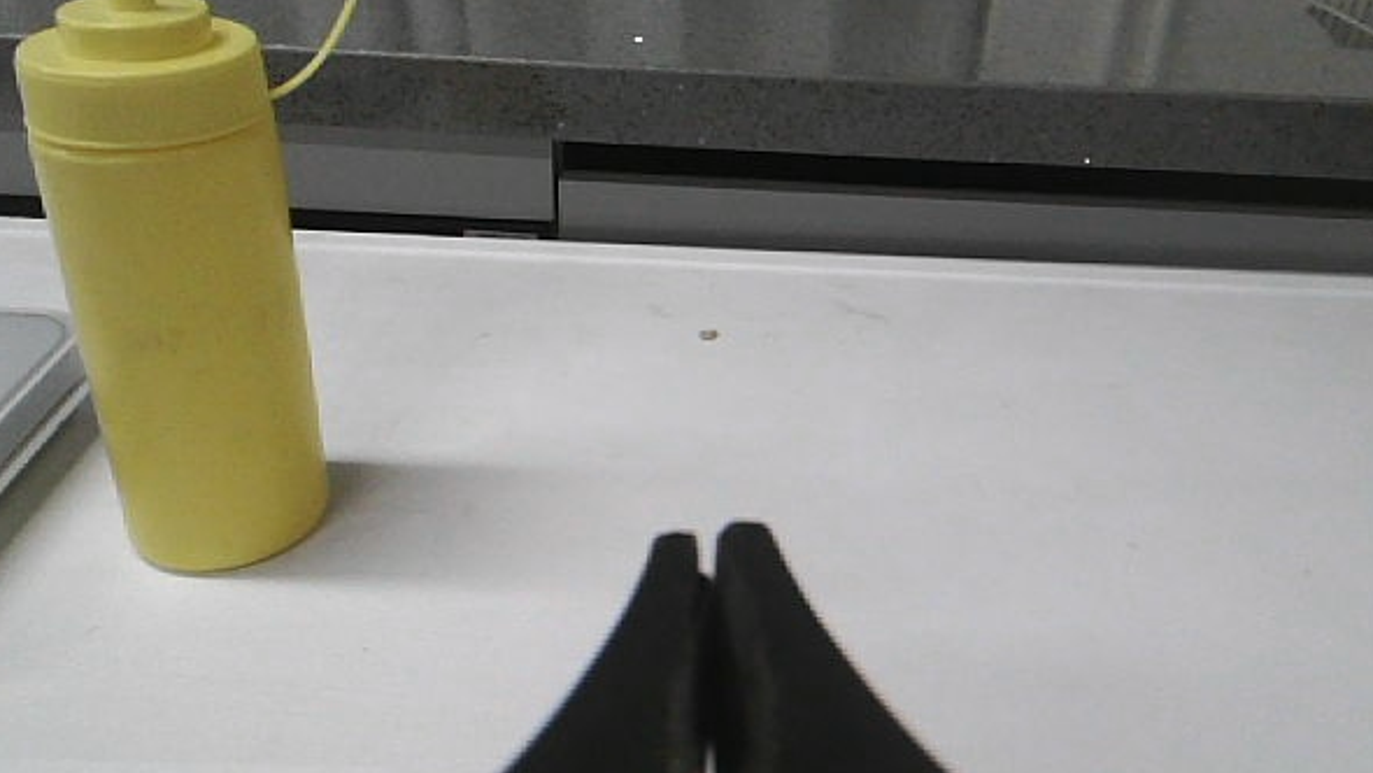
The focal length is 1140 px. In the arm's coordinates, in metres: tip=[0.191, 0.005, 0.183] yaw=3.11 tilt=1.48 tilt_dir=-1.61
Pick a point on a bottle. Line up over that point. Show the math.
Bottle: at (180, 285)
Where the gripper would land: below the image
Offset right in the image ≈ -0.147 m
Offset up in the image ≈ 0.191 m
Image right, in the arm's axes = (cos(yaw), sin(yaw)) = (cos(3.11), sin(3.11)) = (-1.000, 0.032)
Image up, in the arm's axes = (-sin(yaw), cos(yaw)) = (-0.032, -1.000)
Move = offset right × image right + offset up × image up = -0.147 × (-1.000, 0.032) + 0.191 × (-0.032, -1.000) = (0.141, -0.196) m
Target = tip + move = (0.191, 0.005) + (0.141, -0.196) = (0.332, -0.191) m
Distance to move = √(0.141² + (-0.196)²) = 0.241 m
Already lined up (within 0.02 m)? 0.241 ≥ 0.02, so no
